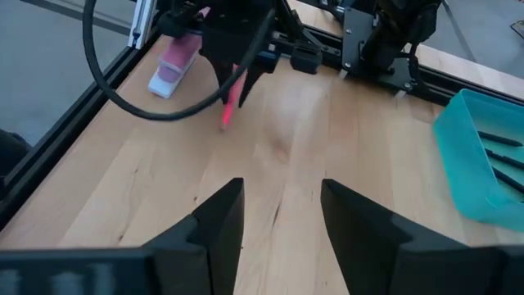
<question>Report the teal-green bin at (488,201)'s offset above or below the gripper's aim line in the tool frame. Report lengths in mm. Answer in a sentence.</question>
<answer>Relative to where the jaws point in the wrist view, the teal-green bin is 112 millimetres down.</answer>
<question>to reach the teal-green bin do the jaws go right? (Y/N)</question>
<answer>Y</answer>
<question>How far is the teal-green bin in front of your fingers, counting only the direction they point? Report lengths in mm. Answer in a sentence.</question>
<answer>Moving straight along its axis, the tool tip reaches the level of the teal-green bin after 174 millimetres.</answer>
